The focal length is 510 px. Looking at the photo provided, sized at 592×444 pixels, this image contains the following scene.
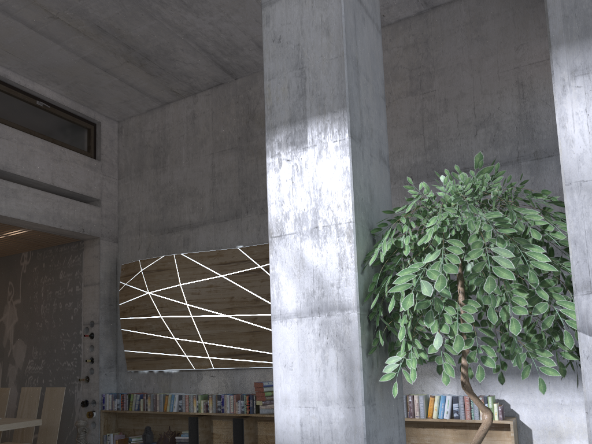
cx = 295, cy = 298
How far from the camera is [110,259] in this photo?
24.4 ft

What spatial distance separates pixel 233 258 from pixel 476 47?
3.57 m

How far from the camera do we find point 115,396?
7.05 meters

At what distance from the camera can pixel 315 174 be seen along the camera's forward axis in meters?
2.12

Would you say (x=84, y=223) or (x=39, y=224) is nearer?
(x=39, y=224)

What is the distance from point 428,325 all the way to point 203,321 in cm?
502

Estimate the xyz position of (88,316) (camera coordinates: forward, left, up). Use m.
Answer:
(7.30, 2.99, -0.26)

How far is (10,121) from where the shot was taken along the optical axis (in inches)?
250

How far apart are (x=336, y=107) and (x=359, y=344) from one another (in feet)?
3.22

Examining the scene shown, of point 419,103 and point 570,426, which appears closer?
point 570,426

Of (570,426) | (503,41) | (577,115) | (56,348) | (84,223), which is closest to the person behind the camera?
(577,115)

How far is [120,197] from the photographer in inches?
301

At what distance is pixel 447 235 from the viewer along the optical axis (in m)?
1.92

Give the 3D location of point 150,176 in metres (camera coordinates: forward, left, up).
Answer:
(7.38, 2.12, 1.78)

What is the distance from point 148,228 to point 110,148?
56.9 inches

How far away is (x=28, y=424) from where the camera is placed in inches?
208

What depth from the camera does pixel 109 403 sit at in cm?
700

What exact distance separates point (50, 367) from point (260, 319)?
364 cm

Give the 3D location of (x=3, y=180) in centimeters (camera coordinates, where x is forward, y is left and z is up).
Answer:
(613, 353, 142)

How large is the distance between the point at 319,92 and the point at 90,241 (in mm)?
6104

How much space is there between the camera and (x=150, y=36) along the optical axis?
227 inches

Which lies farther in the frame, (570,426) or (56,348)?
(56,348)

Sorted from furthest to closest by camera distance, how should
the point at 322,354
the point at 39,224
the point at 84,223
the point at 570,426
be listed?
the point at 84,223, the point at 39,224, the point at 570,426, the point at 322,354
